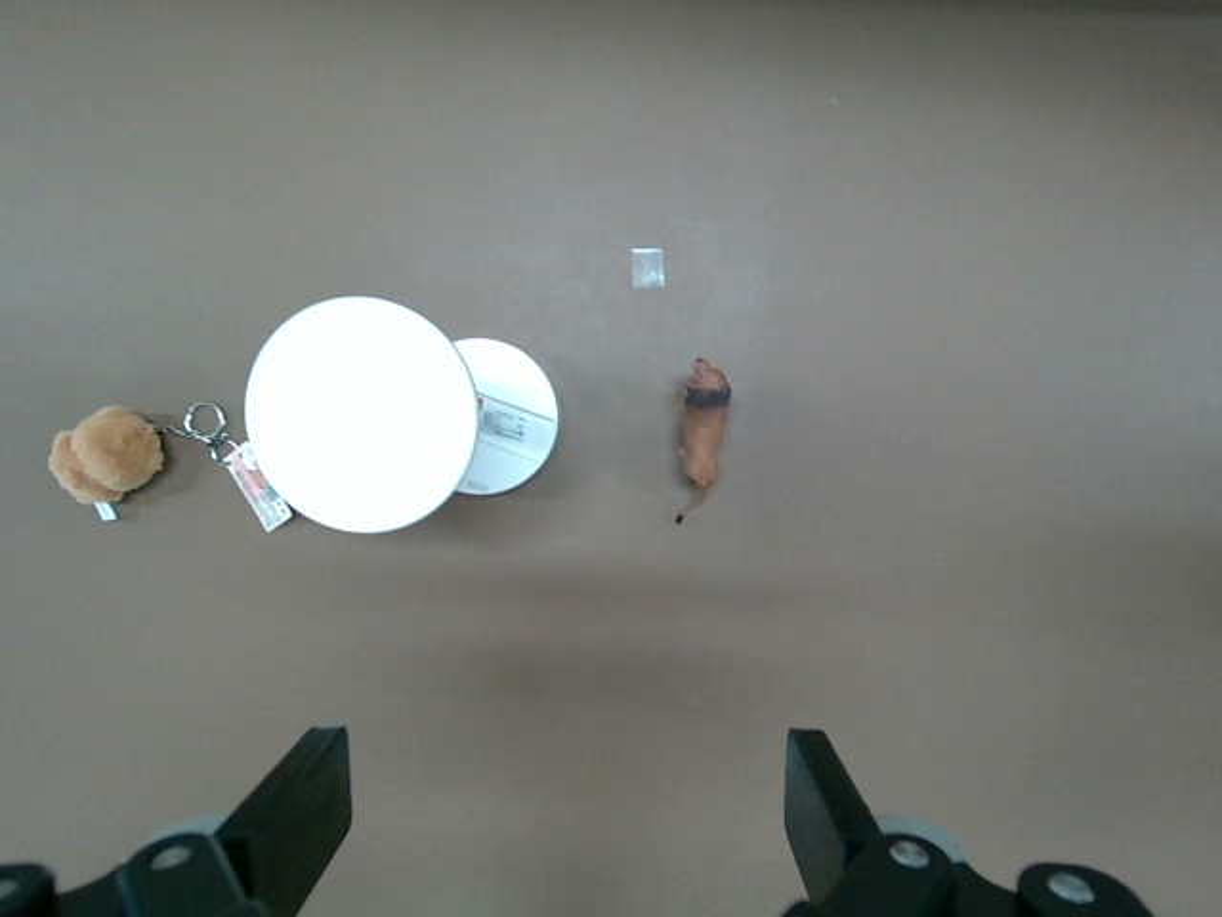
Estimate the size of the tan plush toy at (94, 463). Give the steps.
True span ≈ 7.6 cm
Edges: (60, 483), (153, 430)
Span in the image = √((153 − 60)² + (483 − 430)²) = 107 px
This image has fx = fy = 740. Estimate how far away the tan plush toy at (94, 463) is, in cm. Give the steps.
Distance = focal length × true span ÷ span in the image = 740 × 7.6 ÷ 107 = 52.6 cm
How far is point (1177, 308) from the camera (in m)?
0.585
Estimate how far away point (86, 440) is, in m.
0.546
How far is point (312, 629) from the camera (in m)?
0.604
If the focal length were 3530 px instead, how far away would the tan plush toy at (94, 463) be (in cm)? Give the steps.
Distance = focal length × true span ÷ span in the image = 3530 × 7.6 ÷ 107 = 250.7 cm
